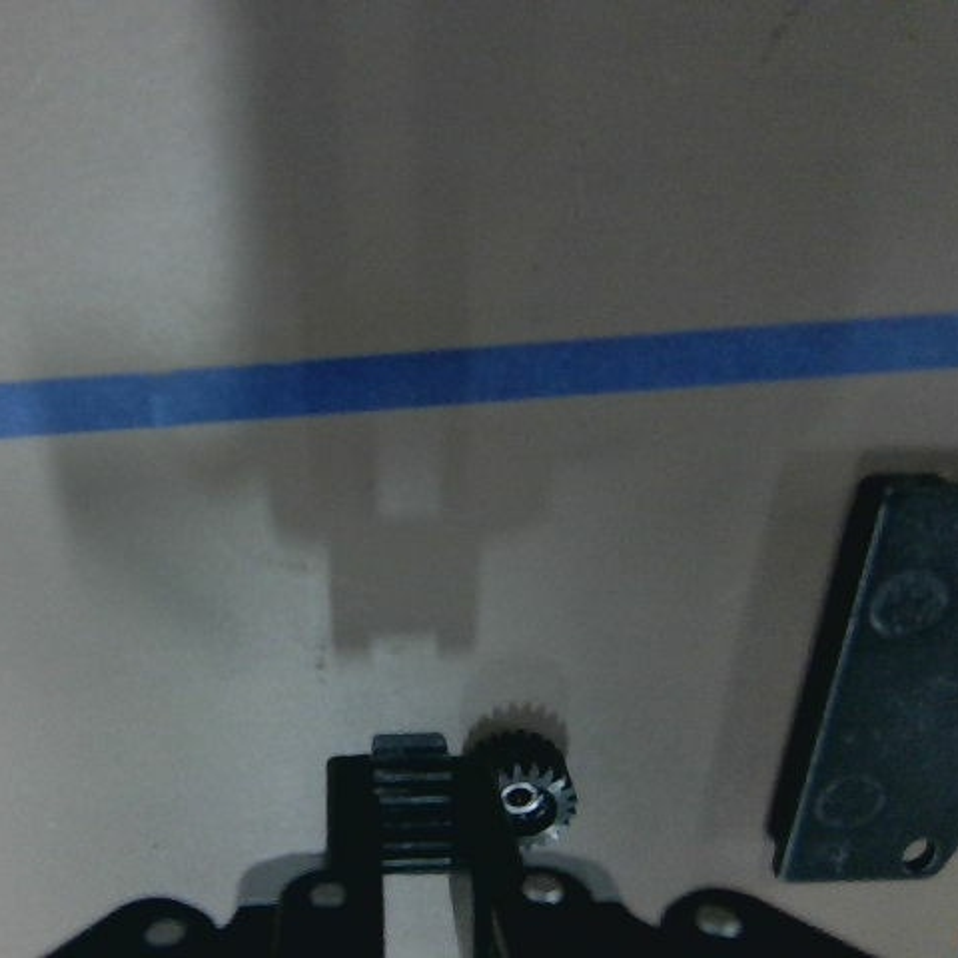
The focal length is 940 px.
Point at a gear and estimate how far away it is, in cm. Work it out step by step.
Pixel: (527, 767)
Edges: (504, 733), (560, 832)
Size in pixels = √((560 − 504)² + (832 − 733)²) = 114 px
Actual size ≈ 2.3 cm
Distance = focal length × actual size / size in pixels = 940 × 2.3 / 114 = 19.0 cm
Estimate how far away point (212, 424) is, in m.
0.163
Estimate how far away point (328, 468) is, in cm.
16.8
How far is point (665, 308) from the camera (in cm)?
15.9
